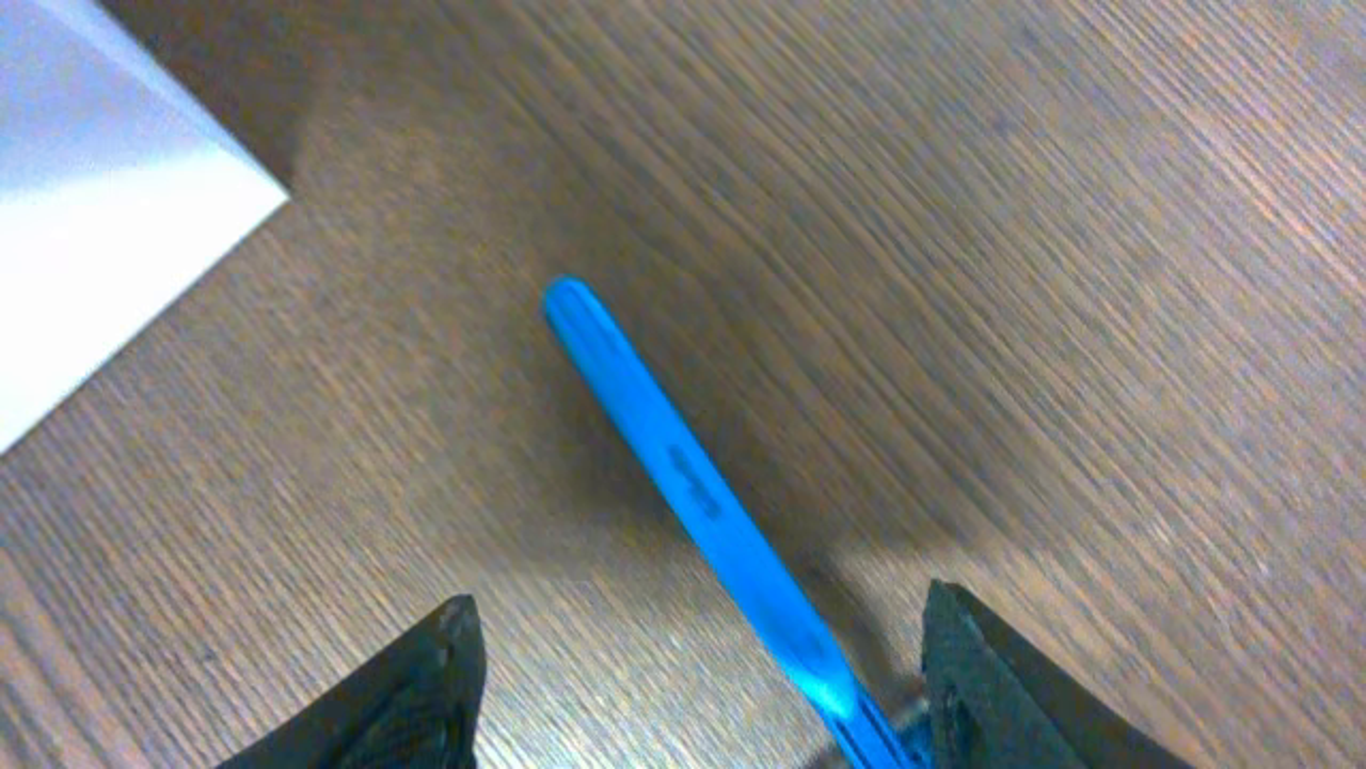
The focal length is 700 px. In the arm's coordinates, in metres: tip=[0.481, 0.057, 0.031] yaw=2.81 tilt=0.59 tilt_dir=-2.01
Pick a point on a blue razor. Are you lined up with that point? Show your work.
Blue razor: pixel (752, 573)
Where the gripper would land: (663, 597)
Offset right in the picture ≈ 0.014 m
Offset up in the picture ≈ 0.007 m
Picture right, in the arm's axes = (cos(yaw), sin(yaw)) = (cos(2.81), sin(2.81)) = (-0.946, 0.326)
Picture up, in the arm's axes = (-sin(yaw), cos(yaw)) = (-0.326, -0.946)
Move = offset right * picture right + offset up * picture up = 0.014 * (-0.946, 0.326) + 0.007 * (-0.326, -0.946) = (-0.016, -0.002) m
New position = tip + move = (0.481, 0.057) + (-0.016, -0.002) = (0.465, 0.055) m
Distance to move = sqrt((-0.016)^2 + (-0.002)^2) = 0.016 m
Lined up (within 0.02 m)? 0.016 < 0.02, so yes
